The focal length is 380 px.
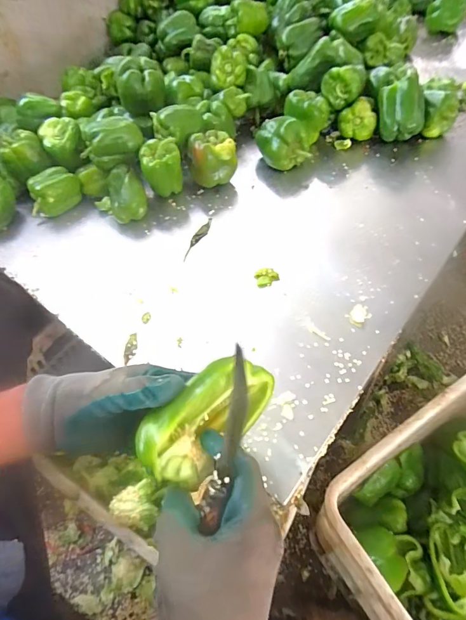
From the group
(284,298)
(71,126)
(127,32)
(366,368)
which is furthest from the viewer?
(127,32)

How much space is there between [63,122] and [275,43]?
595mm

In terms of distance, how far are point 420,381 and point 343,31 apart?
860mm

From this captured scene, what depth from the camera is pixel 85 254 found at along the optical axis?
68.6 centimetres

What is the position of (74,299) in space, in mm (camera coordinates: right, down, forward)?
(-257, -17, 608)

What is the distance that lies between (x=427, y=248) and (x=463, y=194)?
0.178 meters

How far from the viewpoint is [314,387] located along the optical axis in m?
0.485

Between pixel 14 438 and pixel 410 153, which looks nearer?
pixel 14 438

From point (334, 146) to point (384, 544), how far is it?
2.528 ft

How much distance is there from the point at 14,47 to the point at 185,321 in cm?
93.9

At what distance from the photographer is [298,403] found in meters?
0.472

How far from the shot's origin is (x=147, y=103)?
79.9 cm

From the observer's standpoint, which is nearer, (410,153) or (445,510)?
(445,510)

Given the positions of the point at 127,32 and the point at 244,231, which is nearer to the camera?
the point at 244,231

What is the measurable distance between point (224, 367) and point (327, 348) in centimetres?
24.3

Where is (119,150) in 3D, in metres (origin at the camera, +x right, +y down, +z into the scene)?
(-0.213, -0.299, 0.702)

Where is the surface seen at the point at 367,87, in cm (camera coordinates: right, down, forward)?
(30.6, -50.7, 85.6)

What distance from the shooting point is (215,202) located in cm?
74.4

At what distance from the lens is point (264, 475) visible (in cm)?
42.4

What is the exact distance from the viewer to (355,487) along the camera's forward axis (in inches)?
24.22

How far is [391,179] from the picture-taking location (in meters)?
0.762

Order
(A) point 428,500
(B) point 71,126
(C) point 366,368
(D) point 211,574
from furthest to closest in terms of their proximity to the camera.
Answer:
(B) point 71,126 → (A) point 428,500 → (C) point 366,368 → (D) point 211,574

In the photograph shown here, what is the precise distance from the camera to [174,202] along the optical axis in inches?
29.78
